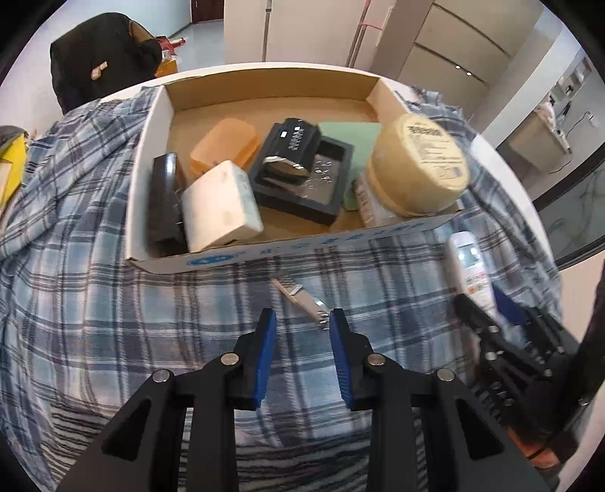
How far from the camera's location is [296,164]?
0.135m

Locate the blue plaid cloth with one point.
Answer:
(95, 295)

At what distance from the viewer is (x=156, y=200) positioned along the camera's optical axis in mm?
122

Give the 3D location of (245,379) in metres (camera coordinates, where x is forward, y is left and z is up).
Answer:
(0.069, 0.019, -0.042)

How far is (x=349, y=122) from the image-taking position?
0.700ft

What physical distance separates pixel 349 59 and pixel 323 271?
1.335 meters

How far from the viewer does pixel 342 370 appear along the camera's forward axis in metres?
0.079

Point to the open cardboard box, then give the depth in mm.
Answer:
[212, 261], 133 mm

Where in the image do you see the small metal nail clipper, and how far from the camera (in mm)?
(303, 299), 152 mm

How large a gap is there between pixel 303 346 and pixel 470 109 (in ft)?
4.793

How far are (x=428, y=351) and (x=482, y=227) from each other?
15.2 cm

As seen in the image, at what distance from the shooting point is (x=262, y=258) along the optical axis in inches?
5.97

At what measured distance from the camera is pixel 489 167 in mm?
268

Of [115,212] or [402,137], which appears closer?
[402,137]

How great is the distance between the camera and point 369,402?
6.1cm

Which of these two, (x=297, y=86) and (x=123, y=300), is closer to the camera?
(x=123, y=300)

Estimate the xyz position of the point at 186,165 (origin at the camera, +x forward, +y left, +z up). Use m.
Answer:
(0.167, 0.098, 0.076)

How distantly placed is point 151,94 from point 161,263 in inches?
9.83

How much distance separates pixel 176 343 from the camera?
0.127 metres

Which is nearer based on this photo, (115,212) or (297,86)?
(115,212)
